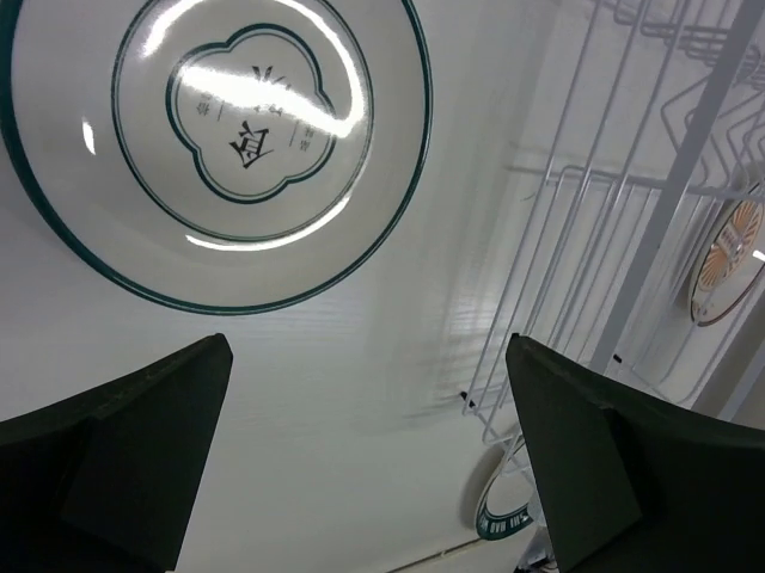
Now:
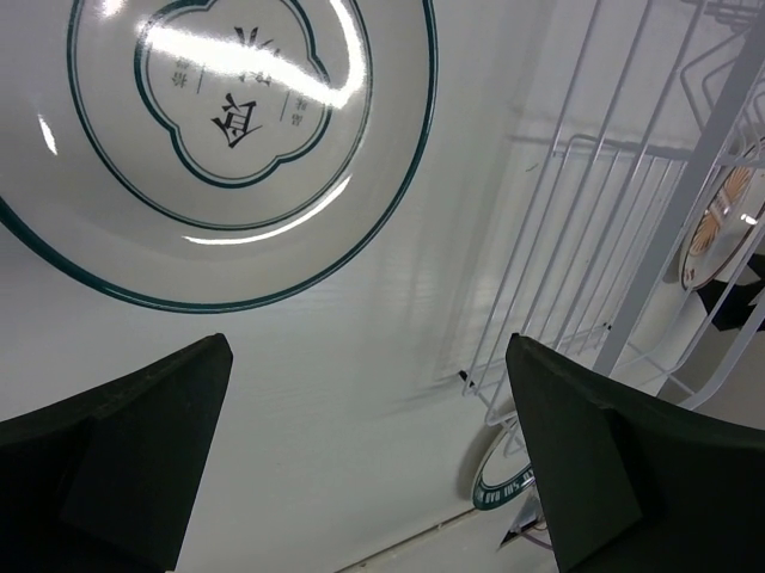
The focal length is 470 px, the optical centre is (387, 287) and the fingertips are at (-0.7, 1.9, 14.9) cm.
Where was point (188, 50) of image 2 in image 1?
[211, 85]
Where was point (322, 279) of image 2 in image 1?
[323, 291]
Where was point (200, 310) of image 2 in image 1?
[207, 311]
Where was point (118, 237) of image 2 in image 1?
[142, 239]
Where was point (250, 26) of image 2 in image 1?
[265, 65]
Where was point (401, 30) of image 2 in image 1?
[399, 70]
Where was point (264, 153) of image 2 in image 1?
[274, 174]
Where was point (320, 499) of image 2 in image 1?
[322, 510]
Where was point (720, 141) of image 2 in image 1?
[688, 171]
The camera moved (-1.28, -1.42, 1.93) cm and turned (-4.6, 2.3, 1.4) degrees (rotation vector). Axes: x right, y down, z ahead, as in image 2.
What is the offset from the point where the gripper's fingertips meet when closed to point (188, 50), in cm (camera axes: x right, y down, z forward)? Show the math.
Match in image 1: (211, 85)
Lens distortion: small
With the camera's turn undone = (211, 85) rotated by (4.6, -2.3, -1.4) degrees = (176, 40)
Parallax in x = 176 - 188 = -12 px
Pixels from centre = 176 - 387 = -211 px
Depth = (focal length * move right - pixels from centre * move ahead) / parallax = (470 * (-1.28) - (-211) * 1.93) / (-12) = (-601.6 - (-407.23)) / (-12) = -194.37 / (-12) = 16.2 cm
Right of the camera = (x - centre x) * depth / focal length = (188 - 387) * 16.2 / 470 = -6.9 cm
Down from the camera = (y - centre y) * depth / focal length = (50 - 287) * 16.2 / 470 = -8.2 cm
Offset = (right, down, depth) - fingertips = (-6.9, -8.2, 16.2) - (-0.7, 1.9, 14.9) = (-6.2, -10.1, 1.3) cm
Between the fingers? no
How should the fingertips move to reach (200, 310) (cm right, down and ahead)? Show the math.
Match in image 1: (207, 311)
Lens distortion: small
With the camera's turn undone = (207, 311) rotated by (4.6, -2.3, -1.4) degrees = (185, 278)
Parallax in y = 278 - 310 = -32 px
Pixels from centre = 278 - 287 = -9 px
Depth = (focal length * move down - pixels from centre * move ahead) / parallax = (470 * (-1.42) - (-9) * 1.93) / (-32) = (-667.4 - (-17.37)) / (-32) = -650.03 / (-32) = 20.3 cm
Right of the camera = (x - centre x) * depth / focal length = (200 - 387) * 20.3 / 470 = -8.1 cm
Down from the camera = (y - centre y) * depth / focal length = (310 - 287) * 20.3 / 470 = 1.0 cm
Offset = (right, down, depth) - fingertips = (-8.1, 1.0, 20.3) - (-0.7, 1.9, 14.9) = (-7.4, -0.9, 5.4) cm
Between the fingers? no
